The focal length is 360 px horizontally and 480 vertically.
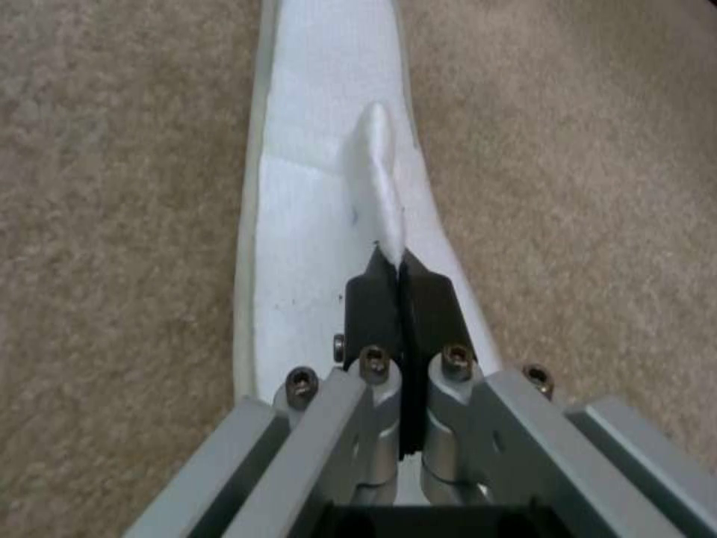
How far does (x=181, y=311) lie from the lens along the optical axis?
0.14 m

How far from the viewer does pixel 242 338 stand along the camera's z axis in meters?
0.14

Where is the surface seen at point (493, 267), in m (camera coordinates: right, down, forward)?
(0.076, -0.001, 0.204)

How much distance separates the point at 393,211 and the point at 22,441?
133 mm

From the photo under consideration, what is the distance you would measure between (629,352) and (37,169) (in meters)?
0.30

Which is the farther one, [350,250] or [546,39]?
[546,39]

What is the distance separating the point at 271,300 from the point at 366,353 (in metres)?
0.07

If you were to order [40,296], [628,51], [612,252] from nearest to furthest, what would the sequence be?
[40,296]
[612,252]
[628,51]

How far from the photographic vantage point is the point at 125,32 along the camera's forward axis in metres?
0.19

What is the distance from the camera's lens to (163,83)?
0.18 meters

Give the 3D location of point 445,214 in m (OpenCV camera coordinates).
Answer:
(0.050, -0.023, 0.208)

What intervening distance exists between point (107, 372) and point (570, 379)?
0.684ft

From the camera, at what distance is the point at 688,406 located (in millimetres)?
207

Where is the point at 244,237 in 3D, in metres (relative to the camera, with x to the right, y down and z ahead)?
(-0.051, -0.011, 0.162)

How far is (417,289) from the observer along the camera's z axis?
0.11 metres

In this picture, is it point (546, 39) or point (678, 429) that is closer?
point (678, 429)

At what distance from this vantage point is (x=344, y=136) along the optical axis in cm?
19.3

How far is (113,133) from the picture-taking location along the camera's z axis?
6.47 inches

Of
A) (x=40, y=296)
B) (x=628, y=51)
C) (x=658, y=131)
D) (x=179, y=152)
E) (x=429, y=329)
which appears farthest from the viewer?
(x=628, y=51)

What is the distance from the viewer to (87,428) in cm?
11.6

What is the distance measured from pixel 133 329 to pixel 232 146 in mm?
82

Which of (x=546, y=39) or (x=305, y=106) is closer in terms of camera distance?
(x=305, y=106)

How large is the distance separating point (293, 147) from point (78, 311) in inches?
4.15
